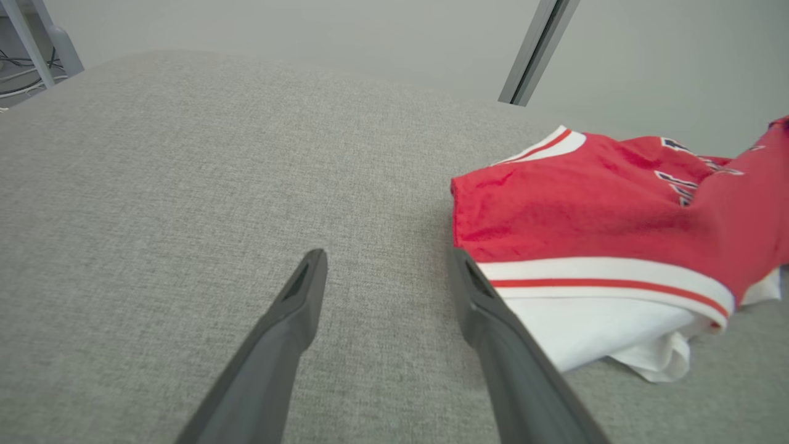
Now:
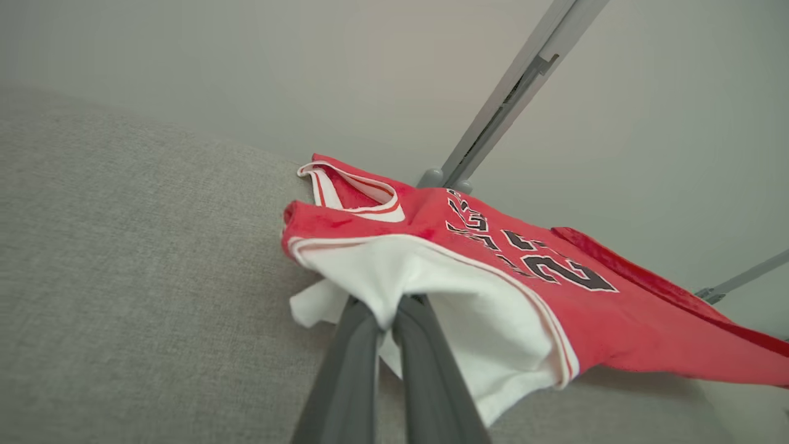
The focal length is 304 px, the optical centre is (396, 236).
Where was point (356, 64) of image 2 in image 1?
[410, 21]
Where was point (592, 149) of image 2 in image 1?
[645, 58]
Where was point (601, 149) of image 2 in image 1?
[655, 56]
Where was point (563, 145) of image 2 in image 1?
[613, 59]
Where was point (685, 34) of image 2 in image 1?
out of view
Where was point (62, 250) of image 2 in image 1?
[258, 92]
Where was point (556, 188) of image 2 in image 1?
[615, 107]
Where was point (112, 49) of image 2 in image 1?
[229, 50]
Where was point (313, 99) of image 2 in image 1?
[378, 61]
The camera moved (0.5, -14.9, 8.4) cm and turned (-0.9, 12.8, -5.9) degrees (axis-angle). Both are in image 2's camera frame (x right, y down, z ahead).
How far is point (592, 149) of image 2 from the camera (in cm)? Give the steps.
Same point in image 1: (645, 58)
Lens distortion: too large to triangulate
Depth by eye ≈ 58.9 cm
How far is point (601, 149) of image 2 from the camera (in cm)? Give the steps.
Same point in image 1: (655, 56)
Lens distortion: too large to triangulate
Depth by eye ≈ 58.9 cm
